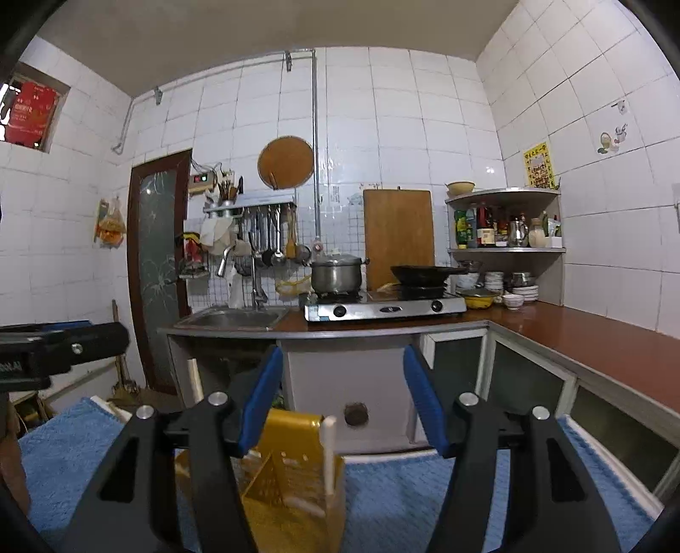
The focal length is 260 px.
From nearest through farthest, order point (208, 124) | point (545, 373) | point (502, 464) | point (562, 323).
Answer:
point (502, 464)
point (545, 373)
point (562, 323)
point (208, 124)

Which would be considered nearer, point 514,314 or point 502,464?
point 502,464

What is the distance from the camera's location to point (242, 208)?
1456 millimetres

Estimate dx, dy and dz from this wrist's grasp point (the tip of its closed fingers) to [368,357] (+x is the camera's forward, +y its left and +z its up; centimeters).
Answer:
(94.9, -11.7, -29.2)

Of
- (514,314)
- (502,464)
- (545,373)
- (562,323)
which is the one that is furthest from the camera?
(514,314)

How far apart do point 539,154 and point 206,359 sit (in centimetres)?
232.3

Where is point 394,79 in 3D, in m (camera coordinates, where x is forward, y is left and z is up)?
(1.464, -0.393, 1.450)

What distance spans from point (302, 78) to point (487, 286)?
187.9 centimetres

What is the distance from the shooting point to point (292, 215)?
149.0 cm

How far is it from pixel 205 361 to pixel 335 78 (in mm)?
2043

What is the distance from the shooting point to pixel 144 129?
1.48m

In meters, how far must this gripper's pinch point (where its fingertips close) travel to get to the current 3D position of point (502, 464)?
0.36

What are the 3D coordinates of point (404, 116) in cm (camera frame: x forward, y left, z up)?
(149.1, -43.4, 110.8)

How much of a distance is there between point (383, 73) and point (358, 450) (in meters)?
2.40

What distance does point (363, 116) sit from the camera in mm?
1490

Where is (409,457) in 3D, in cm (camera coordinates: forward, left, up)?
(32.0, -10.4, -26.9)

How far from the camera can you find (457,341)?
39.79 inches

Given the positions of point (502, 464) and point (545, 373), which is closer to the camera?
point (502, 464)

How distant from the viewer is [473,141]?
1504mm

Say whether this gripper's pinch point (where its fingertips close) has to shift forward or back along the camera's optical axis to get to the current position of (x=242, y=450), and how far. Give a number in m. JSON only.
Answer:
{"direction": "back", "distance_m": 0.062}

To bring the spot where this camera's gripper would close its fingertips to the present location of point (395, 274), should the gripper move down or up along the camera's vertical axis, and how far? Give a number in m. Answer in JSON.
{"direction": "up", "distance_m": 0.064}

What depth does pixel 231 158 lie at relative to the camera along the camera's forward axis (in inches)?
59.18

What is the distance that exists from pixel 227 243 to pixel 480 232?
57.28 inches

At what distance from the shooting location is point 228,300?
153.7cm

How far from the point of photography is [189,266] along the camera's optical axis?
4.641 feet

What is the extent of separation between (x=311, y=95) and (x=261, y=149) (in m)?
0.52

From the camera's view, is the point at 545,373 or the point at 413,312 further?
the point at 413,312
